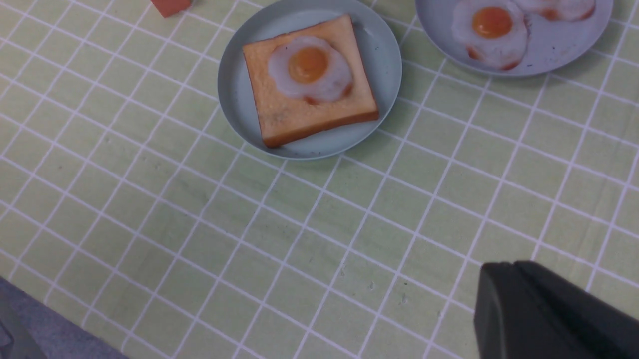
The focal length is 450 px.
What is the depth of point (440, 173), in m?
0.424
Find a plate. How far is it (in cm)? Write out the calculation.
Position in the image: (289, 15)
Edge pixels: (217, 80), (400, 80)
Apparent span = 400 − 217 = 183 px
Real span ≈ 18.6 cm
Depth = focal length × real span ÷ apparent span = 450 × 18.6 ÷ 183 = 45.7 cm
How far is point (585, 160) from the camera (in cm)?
40.9
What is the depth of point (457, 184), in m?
0.418
